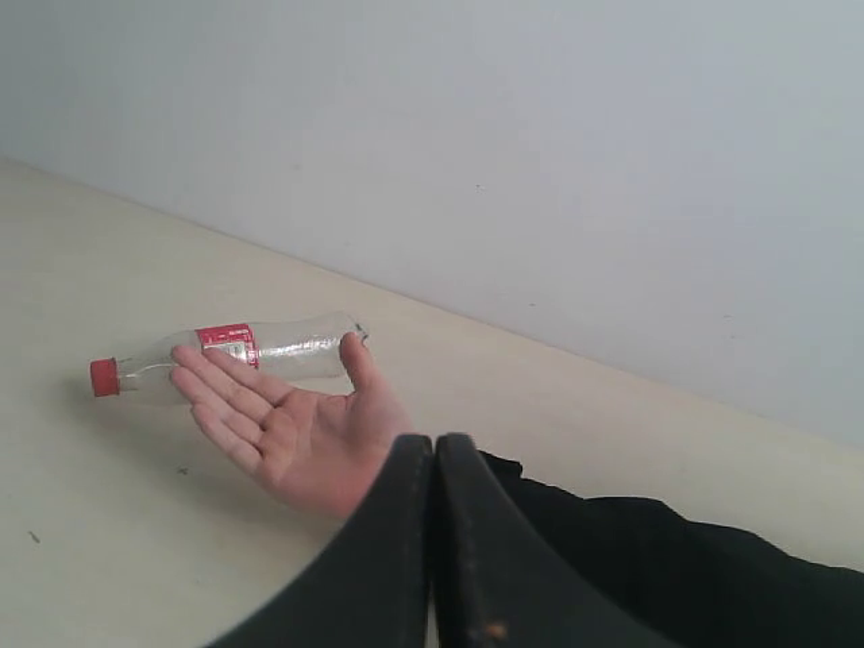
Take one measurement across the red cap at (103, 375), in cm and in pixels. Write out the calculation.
Real size ≈ 2.9 cm
Edges: (102, 359), (106, 394)
Apparent size = √((106 − 102)² + (394 − 359)²) = 35 px
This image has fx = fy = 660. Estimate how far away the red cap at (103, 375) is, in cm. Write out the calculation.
Distance = focal length × real size ÷ apparent size = 660 × 2.9 ÷ 35 = 54.7 cm
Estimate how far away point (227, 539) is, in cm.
47.0
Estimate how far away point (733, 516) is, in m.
0.582
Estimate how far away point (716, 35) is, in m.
0.599
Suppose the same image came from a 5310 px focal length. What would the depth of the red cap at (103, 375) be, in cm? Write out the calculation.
Distance = focal length × real size ÷ apparent size = 5310 × 2.9 ÷ 35 = 440.0 cm
